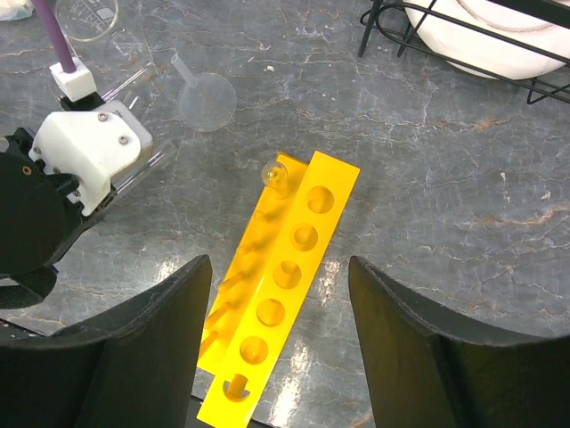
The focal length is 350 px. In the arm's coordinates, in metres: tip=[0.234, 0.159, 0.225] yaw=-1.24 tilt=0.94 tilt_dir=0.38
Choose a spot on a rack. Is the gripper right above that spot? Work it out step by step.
Rack: pixel (294, 267)
Where the gripper would land: (289, 253)
Offset right in the image ≈ 0.003 m
Offset up in the image ≈ -0.012 m
Image right, in the arm's axes = (cos(yaw), sin(yaw)) = (cos(-1.24), sin(-1.24)) = (0.325, -0.946)
Image up, in the arm's axes = (-sin(yaw), cos(yaw)) = (0.946, 0.325)
Move = offset right * image right + offset up * image up = 0.003 * (0.325, -0.946) + (-0.012) * (0.946, 0.325) = (-0.010, -0.007) m
Target = tip + move = (0.234, 0.159) + (-0.010, -0.007) = (0.224, 0.152) m
Distance to move = sqrt((-0.010)^2 + (-0.007)^2) = 0.012 m
Lined up (within 0.02 m)? 0.012 < 0.02, so yes
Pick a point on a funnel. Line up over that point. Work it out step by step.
Funnel: pixel (207, 100)
Where the gripper would land: (289, 253)
Offset right in the image ≈ -0.091 m
Offset up in the image ≈ 0.160 m
Image right, in the arm's axes = (cos(yaw), sin(yaw)) = (cos(-1.24), sin(-1.24)) = (0.325, -0.946)
Image up, in the arm's axes = (-sin(yaw), cos(yaw)) = (0.946, 0.325)
Move = offset right * image right + offset up * image up = -0.091 * (0.325, -0.946) + 0.160 * (0.946, 0.325) = (0.122, 0.138) m
Target = tip + move = (0.234, 0.159) + (0.122, 0.138) = (0.356, 0.297) m
Distance to move = sqrt(0.122^2 + 0.138^2) = 0.184 m
Lined up already (within 0.02 m)? 0.184 >= 0.02, so no
